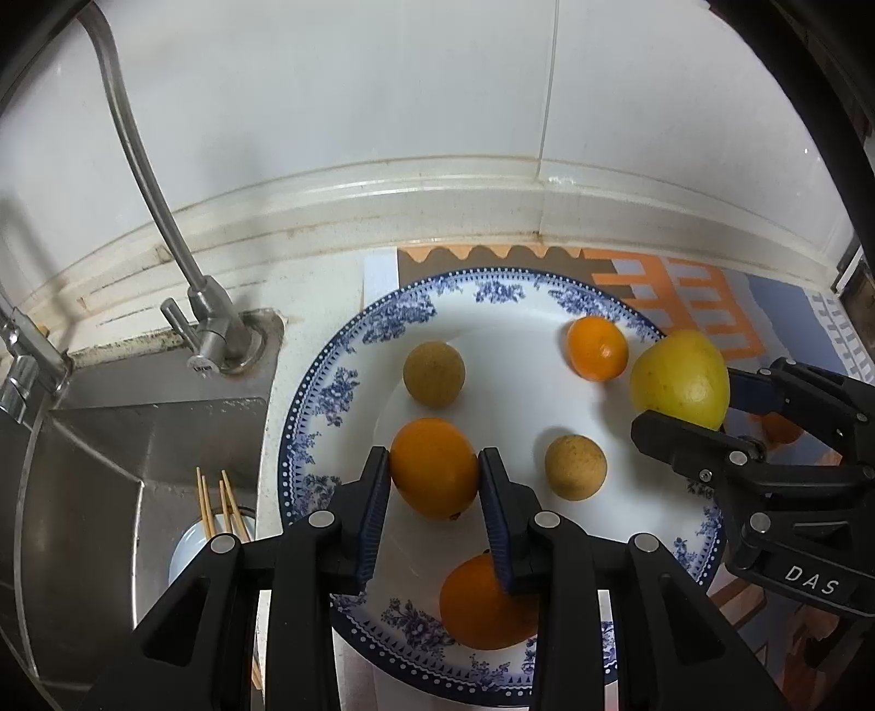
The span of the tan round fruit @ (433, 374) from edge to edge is 2.7 cm.
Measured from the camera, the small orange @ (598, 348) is 14.6 cm away.
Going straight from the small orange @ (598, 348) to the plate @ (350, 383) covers 11.8 cm.
